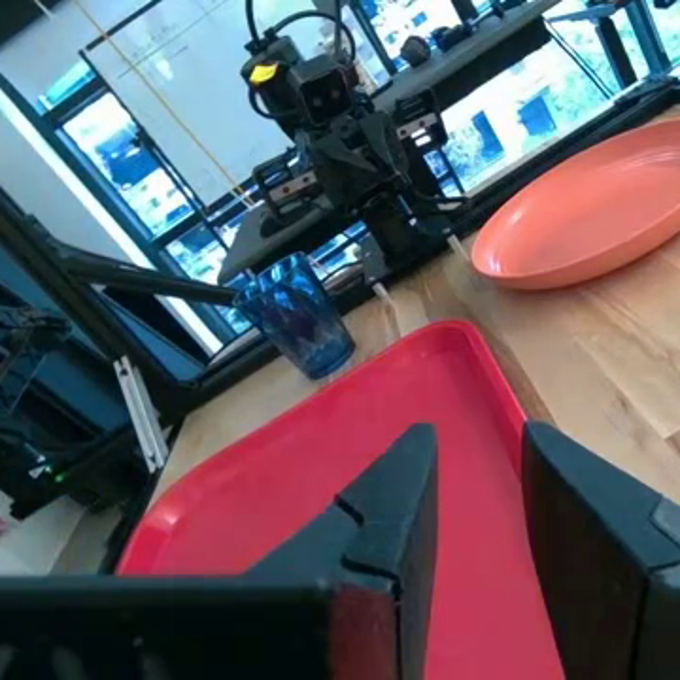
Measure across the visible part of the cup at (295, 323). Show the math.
Actual span ~ 6.8 cm
Edges: (271, 339), (329, 301)
Span in the image = sqrt((329 - 271)**2 + (339 - 301)**2) = 69 px
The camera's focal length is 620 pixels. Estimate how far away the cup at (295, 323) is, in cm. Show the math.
Distance from the camera = focal length * actual span / span in the image = 620 * 6.8 / 69 = 61.1 cm
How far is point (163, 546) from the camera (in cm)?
52.8
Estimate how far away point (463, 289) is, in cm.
63.3
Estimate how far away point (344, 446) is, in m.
0.502
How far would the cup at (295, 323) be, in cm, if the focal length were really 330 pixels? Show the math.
Distance from the camera = focal length * actual span / span in the image = 330 * 6.8 / 69 = 32.5 cm
